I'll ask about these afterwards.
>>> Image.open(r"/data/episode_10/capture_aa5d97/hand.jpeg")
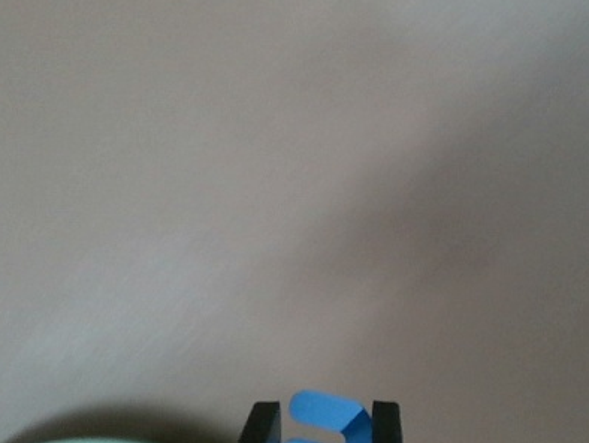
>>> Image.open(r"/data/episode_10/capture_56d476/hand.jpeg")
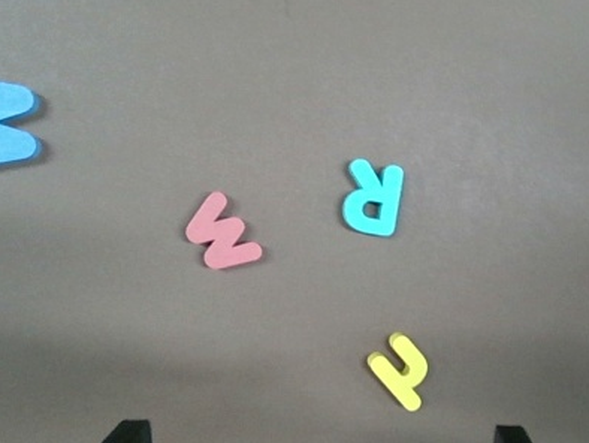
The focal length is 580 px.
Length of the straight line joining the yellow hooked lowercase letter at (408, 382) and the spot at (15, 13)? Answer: Approx. 24.1 centimetres.
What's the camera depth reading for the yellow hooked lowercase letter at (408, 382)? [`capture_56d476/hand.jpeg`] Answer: Approx. 27.4 centimetres.
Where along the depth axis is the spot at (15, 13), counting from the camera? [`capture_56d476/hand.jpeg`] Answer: Approx. 26.5 centimetres.
